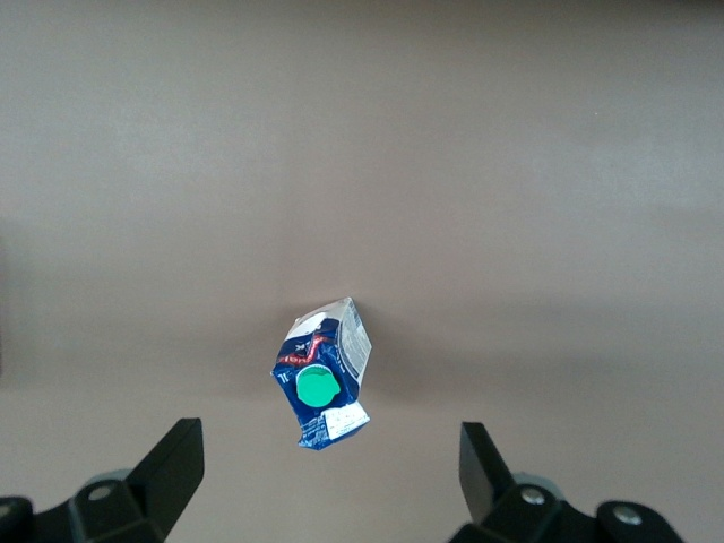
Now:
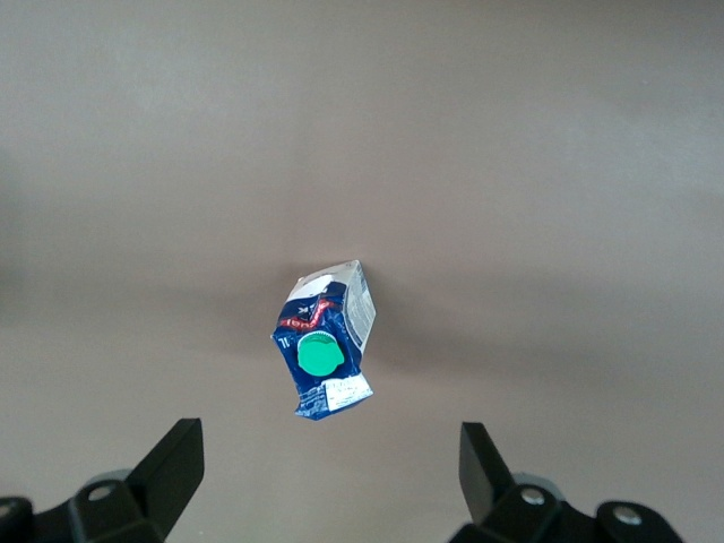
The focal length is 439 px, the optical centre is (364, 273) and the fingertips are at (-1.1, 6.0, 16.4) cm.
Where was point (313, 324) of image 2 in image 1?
[310, 358]
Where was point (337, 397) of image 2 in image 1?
[337, 426]
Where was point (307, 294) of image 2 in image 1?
[303, 332]
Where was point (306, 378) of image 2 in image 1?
[305, 410]
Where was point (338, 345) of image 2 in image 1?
[333, 376]
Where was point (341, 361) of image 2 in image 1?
[337, 391]
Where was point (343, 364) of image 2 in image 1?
[339, 394]
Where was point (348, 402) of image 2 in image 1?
[348, 429]
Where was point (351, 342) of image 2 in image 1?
[346, 373]
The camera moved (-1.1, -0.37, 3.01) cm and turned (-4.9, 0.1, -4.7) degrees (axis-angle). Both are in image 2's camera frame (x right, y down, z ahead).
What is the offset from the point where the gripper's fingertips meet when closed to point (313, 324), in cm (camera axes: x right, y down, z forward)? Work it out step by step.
Match in image 1: (310, 358)
Lens distortion: small
Without the rotation = (310, 358) rotated by (4.9, -0.1, 4.7) degrees = (305, 315)
Shift in y = 315 - 324 = -9 px, too small to triangulate
Depth ~ 34.8 cm
Right of the camera = (x - centre x) * depth / focal length = (313 - 364) * 34.8 / 439 = -4.0 cm
Down from the camera = (y - centre y) * depth / focal length = (324 - 273) * 34.8 / 439 = 4.0 cm
From the fingertips = (right, down, depth) - fingertips = (-4.0, 4.0, 34.8) - (-1.1, 6.0, 16.4) = (-2.9, -2.0, 18.4) cm
Between the fingers? no
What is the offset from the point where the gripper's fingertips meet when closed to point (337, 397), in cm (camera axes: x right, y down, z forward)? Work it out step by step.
Match in image 1: (337, 426)
Lens distortion: small
Without the rotation = (337, 426) rotated by (4.9, -0.1, 4.7) degrees = (326, 382)
Shift in y = 382 - 397 = -15 px
Pixels from centre = 382 - 273 = 109 px
Depth = (focal length * move down - pixels from centre * move ahead) / shift = (439 * (-0.37) - 109 * 3.01) / (-15) = (-162.43 - 328.09) / (-15) = -490.52 / (-15) = 32.7 cm
Right of the camera = (x - centre x) * depth / focal length = (337 - 364) * 32.7 / 439 = -2.0 cm
Down from the camera = (y - centre y) * depth / focal length = (397 - 273) * 32.7 / 439 = 9.2 cm
From the fingertips = (right, down, depth) - fingertips = (-2.0, 9.2, 32.7) - (-1.1, 6.0, 16.4) = (-0.9, 3.2, 16.3) cm
Between the fingers? no
